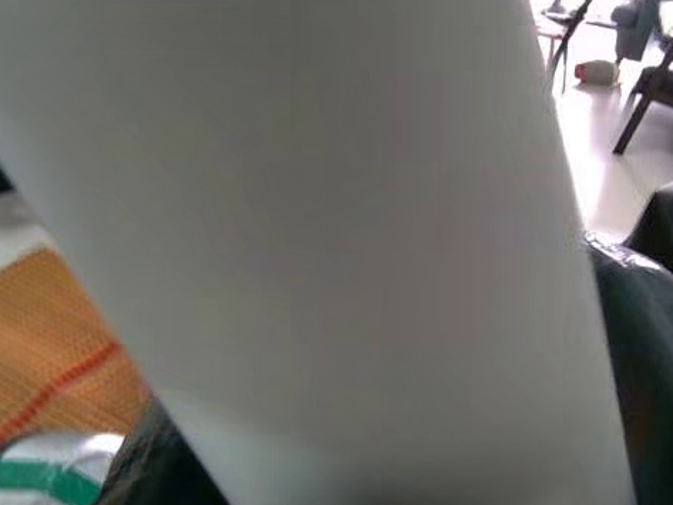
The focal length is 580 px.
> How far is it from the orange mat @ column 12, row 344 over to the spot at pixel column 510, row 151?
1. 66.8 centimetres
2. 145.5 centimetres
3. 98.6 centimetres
3.
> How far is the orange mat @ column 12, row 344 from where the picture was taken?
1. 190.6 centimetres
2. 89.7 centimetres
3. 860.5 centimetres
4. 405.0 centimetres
2.
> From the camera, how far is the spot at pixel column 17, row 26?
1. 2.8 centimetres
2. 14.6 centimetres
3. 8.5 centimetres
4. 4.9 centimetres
4.
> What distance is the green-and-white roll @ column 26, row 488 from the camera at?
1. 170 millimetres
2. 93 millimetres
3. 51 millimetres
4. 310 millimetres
4.
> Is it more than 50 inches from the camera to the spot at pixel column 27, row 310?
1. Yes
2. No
2.
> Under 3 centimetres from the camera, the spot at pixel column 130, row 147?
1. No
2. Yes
1.
